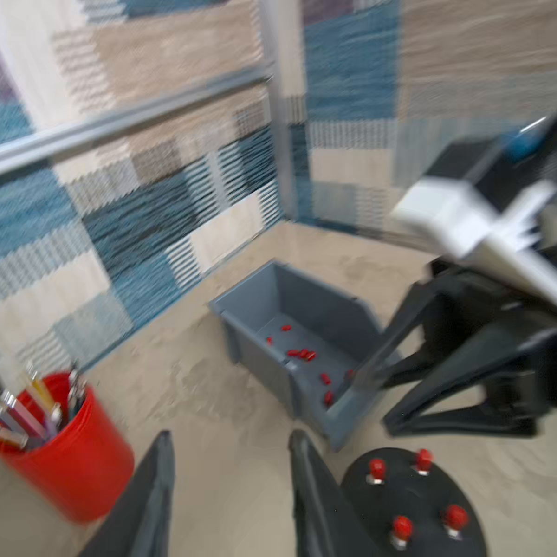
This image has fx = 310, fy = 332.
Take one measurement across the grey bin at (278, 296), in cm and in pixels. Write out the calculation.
Actual size ≈ 18.2 cm
Edges: (265, 385), (351, 296)
Apparent size = sqrt((351 - 265)^2 + (385 - 296)^2) = 124 px
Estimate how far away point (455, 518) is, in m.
0.23
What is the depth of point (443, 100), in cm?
57.6
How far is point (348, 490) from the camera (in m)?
0.28
